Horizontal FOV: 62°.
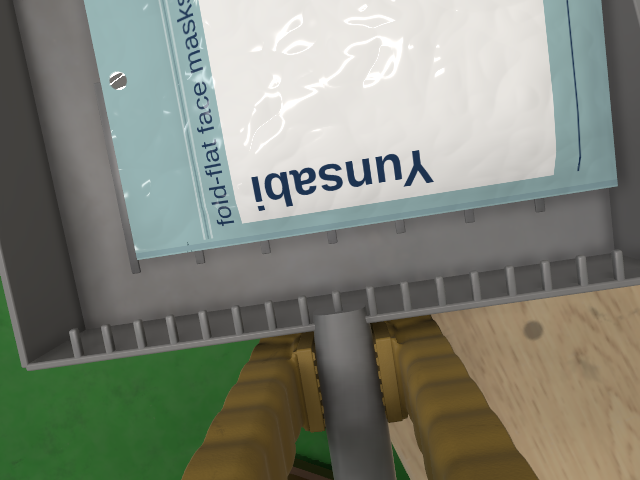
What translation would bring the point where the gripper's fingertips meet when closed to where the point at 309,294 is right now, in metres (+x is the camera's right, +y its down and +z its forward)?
(-0.017, -0.024, 0.010)

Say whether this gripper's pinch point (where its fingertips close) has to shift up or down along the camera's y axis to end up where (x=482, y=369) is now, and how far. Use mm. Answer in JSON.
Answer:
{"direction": "down", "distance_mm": 30}

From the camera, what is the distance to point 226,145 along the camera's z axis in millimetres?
209

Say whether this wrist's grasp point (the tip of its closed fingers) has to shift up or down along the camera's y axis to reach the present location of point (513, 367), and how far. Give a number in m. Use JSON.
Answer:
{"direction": "down", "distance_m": 0.028}

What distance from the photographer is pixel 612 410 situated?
318mm

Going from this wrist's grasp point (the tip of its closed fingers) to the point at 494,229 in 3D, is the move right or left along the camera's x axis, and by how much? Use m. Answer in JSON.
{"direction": "right", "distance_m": 0.063}

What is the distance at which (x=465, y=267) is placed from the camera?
23.3 cm

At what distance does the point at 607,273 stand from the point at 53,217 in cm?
22.8

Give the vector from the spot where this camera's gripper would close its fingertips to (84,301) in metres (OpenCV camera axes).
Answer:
(-0.121, -0.020, 0.016)

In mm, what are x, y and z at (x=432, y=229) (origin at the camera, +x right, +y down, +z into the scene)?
(49, -5, 232)

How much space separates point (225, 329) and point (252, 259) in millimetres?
42

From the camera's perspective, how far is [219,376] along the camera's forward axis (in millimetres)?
1249

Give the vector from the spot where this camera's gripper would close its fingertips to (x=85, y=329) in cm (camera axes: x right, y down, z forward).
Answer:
(-12.1, -0.7, 1.7)

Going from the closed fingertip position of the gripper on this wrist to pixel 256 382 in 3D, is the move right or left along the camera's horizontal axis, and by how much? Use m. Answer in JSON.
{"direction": "left", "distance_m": 0.033}

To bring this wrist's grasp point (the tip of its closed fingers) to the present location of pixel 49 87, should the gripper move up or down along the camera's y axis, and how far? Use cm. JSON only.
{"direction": "up", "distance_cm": 11.5}

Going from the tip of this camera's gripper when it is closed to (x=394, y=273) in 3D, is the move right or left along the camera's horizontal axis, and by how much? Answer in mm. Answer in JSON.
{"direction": "right", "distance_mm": 20}

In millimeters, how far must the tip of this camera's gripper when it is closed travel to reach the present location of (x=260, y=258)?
57

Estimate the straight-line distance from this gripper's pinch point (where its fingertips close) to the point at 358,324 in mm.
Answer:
42

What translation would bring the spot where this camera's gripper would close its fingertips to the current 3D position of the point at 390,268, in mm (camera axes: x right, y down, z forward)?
(19, -36, 7)
